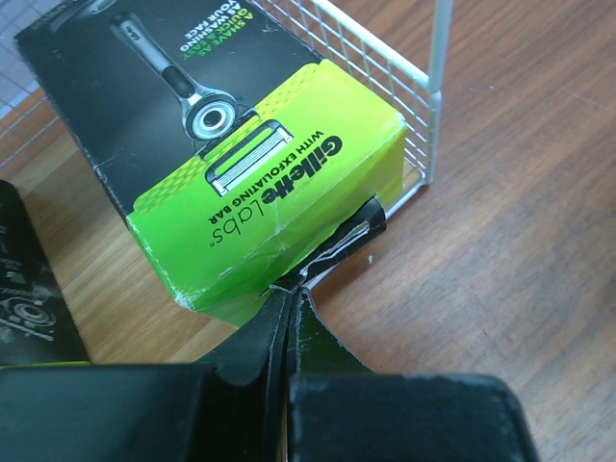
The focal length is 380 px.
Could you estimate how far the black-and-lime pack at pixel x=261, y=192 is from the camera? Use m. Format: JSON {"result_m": 0.122}
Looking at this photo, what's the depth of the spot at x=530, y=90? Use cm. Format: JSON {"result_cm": 19.5}
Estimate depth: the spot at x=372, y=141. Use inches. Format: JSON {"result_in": 4.9}
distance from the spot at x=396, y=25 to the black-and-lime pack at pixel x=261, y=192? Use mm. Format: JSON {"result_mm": 167}
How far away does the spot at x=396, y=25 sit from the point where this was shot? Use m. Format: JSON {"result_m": 0.225}
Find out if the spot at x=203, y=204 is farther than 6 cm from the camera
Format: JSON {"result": true}
